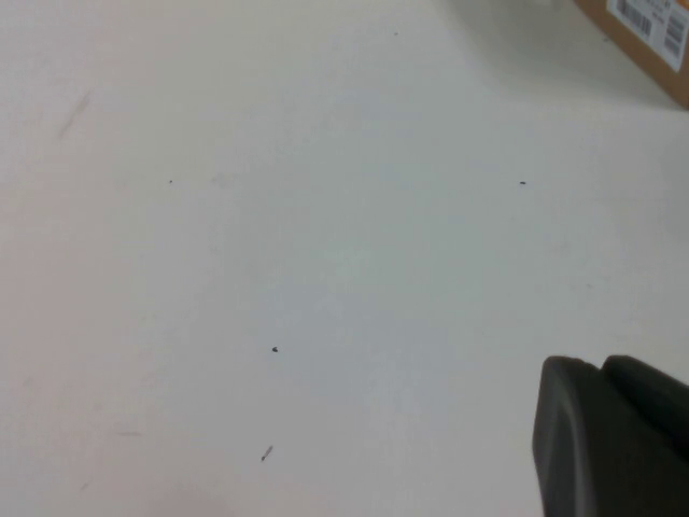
1. What's the difference between how far the surface at column 360, row 163 is and how far the surface at column 312, row 386 is from the camera?
A: 63.8 cm
B: 32.0 cm
C: 8.0 cm
D: 16.0 cm
C
2. What's the difference between how far the surface at column 321, row 117 is and how far the surface at column 613, row 247 is from the camera?
A: 3.5 cm
B: 7.6 cm
B
3. Give me the direct distance from the surface at column 321, row 117 to the box seen at column 646, row 44.
A: 55.6 cm
B: 18.6 cm
C: 32.1 cm
B
